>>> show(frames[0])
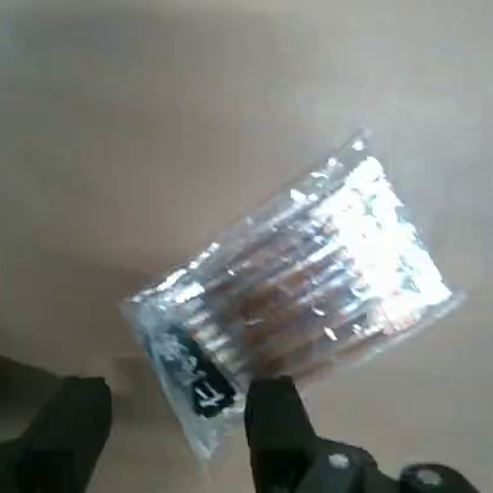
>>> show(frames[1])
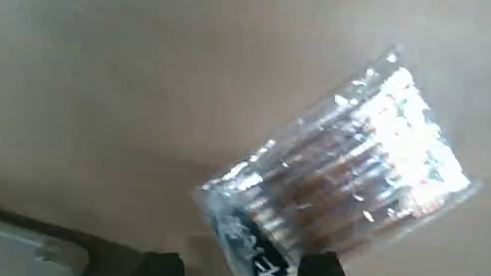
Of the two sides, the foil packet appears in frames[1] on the right.
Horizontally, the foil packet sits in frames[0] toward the right.
